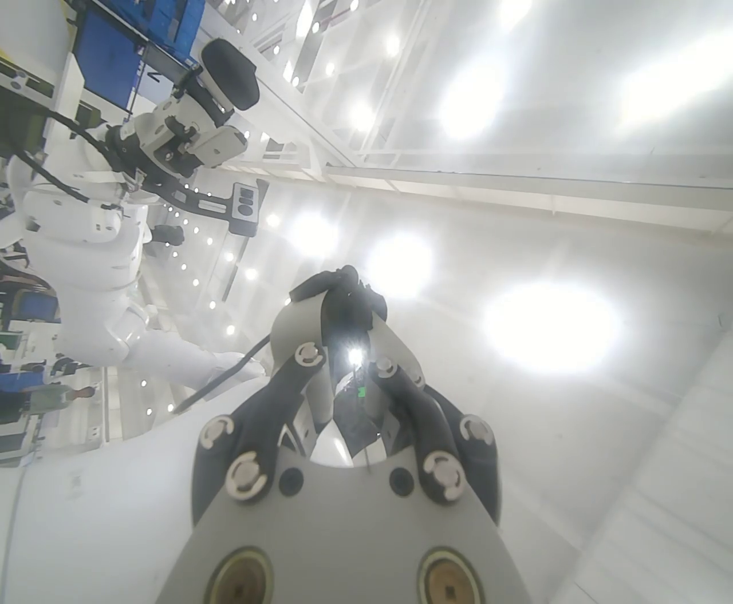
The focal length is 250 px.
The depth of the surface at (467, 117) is 275 cm.
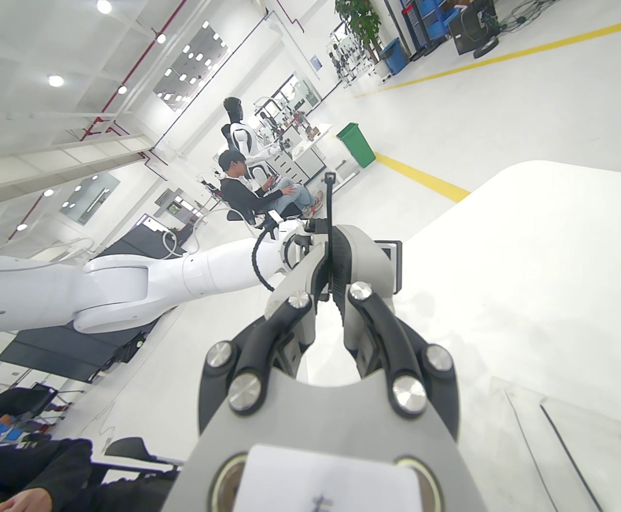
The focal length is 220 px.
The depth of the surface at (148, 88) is 519 cm.
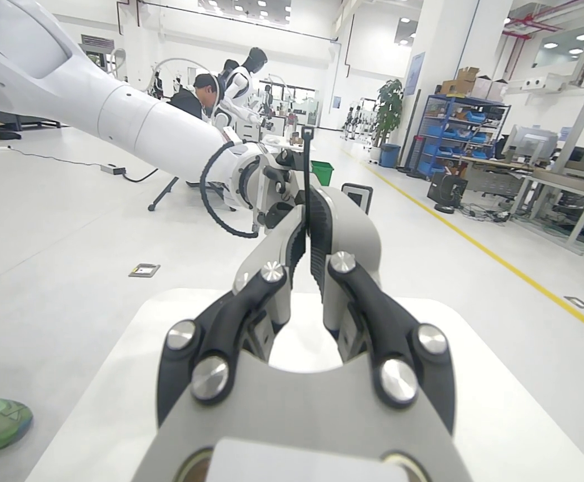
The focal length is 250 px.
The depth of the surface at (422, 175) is 448 cm.
